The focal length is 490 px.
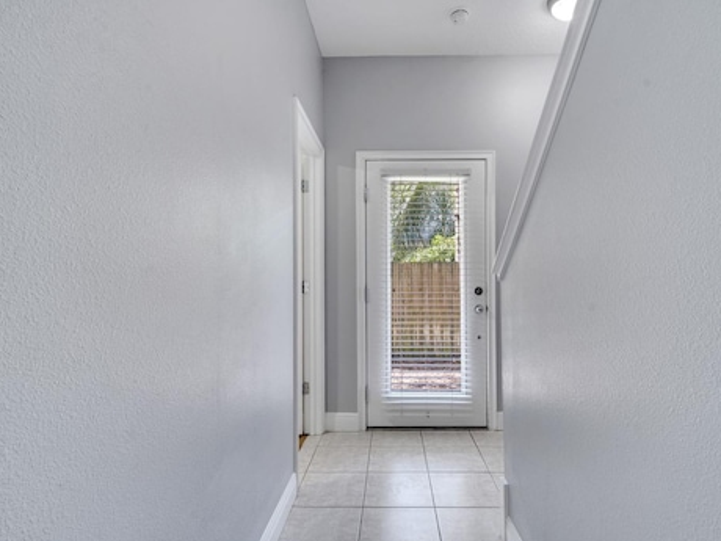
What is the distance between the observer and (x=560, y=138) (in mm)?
1149

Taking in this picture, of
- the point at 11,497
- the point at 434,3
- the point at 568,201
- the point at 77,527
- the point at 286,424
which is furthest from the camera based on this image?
the point at 434,3

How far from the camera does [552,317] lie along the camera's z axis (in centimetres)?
126

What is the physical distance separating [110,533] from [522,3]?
306cm

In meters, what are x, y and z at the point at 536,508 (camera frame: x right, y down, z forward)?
(0.53, 0.72, 1.44)

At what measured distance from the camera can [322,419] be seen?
3374 mm

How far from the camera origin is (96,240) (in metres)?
0.84

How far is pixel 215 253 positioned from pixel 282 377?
0.94 metres

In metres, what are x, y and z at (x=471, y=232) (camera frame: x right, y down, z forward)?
(0.77, -0.26, 3.36)

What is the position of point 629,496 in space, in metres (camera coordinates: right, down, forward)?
(0.48, 0.41, 0.85)

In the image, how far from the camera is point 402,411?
339 centimetres

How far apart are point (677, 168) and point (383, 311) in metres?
2.77

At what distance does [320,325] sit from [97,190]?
8.42 feet

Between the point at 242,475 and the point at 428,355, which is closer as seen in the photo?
the point at 242,475

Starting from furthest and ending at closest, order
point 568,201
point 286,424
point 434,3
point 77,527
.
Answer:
point 434,3
point 286,424
point 568,201
point 77,527

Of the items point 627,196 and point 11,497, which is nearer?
point 11,497

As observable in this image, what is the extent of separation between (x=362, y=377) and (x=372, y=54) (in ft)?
7.35

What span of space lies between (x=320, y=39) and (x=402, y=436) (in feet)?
8.73

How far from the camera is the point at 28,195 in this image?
0.68 meters

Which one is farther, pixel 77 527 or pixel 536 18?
pixel 536 18

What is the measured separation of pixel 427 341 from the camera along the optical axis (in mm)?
3399

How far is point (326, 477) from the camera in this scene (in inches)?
102

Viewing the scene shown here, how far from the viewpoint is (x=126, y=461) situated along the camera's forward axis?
2.99 ft
